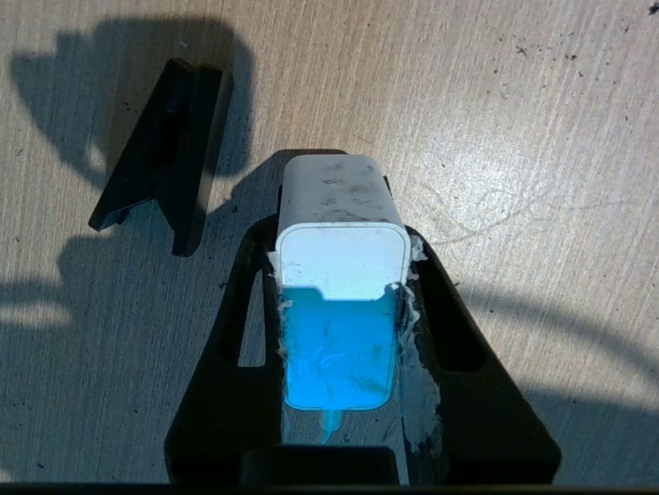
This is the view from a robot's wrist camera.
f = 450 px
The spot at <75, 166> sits 0.146 metres from the camera.
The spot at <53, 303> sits 0.158 metres from the camera.
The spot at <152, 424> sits 0.169 metres from the camera.
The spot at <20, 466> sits 0.174 metres from the camera.
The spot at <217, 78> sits 0.130 metres from the camera.
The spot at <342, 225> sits 0.103 metres from the camera.
